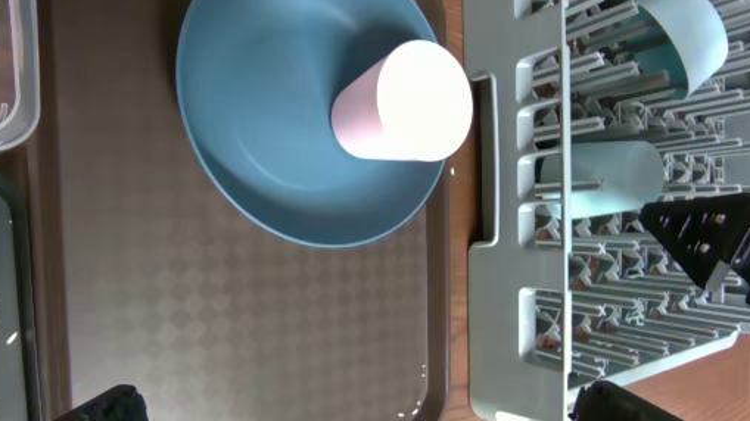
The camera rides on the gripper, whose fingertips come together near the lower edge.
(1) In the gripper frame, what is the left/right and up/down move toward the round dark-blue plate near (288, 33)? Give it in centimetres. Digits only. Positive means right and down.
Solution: (-5.1, -5.4)
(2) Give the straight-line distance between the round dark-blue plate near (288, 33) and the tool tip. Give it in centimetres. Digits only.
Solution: 31.3
